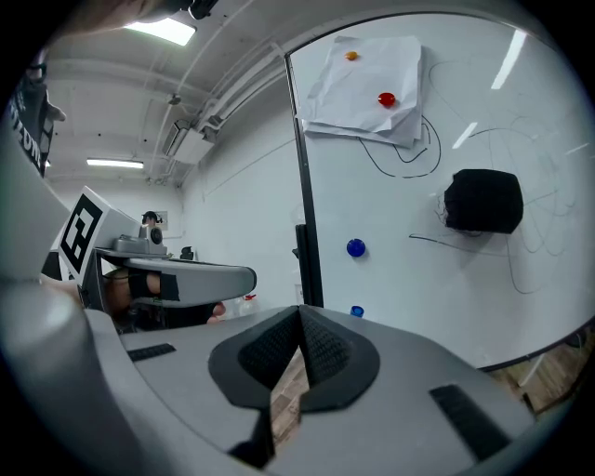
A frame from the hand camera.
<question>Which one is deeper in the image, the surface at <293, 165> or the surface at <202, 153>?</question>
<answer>The surface at <202, 153> lies farther out.</answer>
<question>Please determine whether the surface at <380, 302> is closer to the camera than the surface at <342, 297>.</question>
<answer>yes</answer>
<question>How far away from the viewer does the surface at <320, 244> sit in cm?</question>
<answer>It's 25.5 centimetres away.</answer>
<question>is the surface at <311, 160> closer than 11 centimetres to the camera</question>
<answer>no</answer>
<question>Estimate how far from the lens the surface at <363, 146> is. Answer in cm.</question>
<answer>19.7 centimetres, roughly.</answer>
